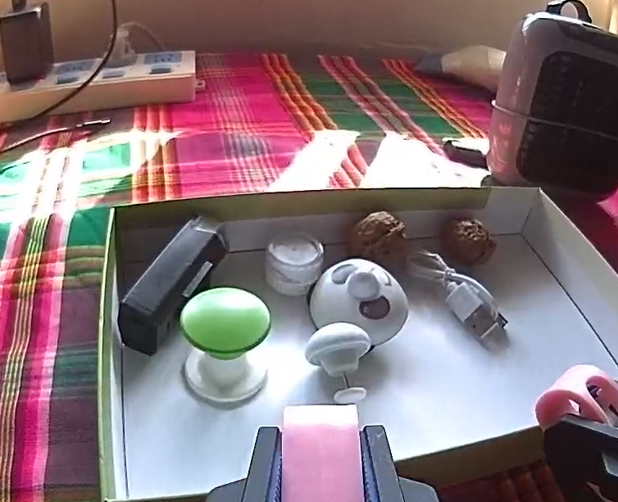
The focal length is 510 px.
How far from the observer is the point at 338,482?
0.096 meters

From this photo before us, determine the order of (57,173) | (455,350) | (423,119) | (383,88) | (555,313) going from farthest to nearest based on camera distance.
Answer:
(383,88)
(423,119)
(57,173)
(555,313)
(455,350)

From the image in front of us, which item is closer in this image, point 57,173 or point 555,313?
point 555,313

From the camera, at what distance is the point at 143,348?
19.6cm

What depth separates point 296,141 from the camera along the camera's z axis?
36.3cm

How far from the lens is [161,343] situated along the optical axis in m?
0.203

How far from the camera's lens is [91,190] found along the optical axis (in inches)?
11.42

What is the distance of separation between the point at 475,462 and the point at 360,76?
43.1cm

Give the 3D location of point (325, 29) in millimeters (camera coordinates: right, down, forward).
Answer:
(18, -261, 552)

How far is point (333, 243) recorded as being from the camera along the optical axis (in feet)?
0.864

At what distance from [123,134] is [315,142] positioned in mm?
140

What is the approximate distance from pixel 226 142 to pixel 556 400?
0.906 feet

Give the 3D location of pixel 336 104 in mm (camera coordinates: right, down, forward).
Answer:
(24, -130, 432)

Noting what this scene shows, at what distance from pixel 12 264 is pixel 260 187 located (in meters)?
0.151

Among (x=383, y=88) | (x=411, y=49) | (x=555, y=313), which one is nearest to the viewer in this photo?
(x=555, y=313)

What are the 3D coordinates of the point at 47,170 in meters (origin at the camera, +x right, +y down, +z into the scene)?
(-0.176, -0.059, 0.308)

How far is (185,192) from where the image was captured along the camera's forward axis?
0.966ft

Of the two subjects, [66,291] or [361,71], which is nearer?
[66,291]

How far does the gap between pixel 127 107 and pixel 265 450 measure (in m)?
0.360

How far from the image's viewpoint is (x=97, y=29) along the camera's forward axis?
0.487 m

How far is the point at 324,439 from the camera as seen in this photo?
0.103 meters

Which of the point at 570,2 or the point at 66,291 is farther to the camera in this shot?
the point at 570,2

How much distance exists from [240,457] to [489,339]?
0.424 feet
